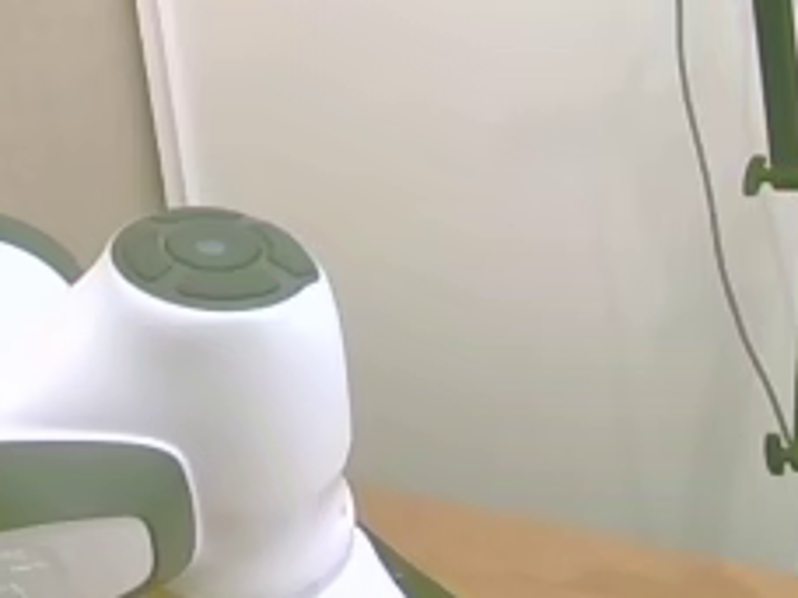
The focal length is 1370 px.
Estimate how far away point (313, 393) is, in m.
0.47
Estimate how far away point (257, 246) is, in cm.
46.4
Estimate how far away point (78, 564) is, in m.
0.45
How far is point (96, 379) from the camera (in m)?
0.45
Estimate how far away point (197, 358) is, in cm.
44.4
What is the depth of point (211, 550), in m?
0.49
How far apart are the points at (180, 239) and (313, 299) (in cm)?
4.9
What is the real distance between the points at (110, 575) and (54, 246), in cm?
15.8
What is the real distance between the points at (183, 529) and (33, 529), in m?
0.05
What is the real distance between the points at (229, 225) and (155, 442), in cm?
7.9
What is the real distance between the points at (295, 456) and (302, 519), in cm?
3.3
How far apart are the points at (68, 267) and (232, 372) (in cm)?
13.6
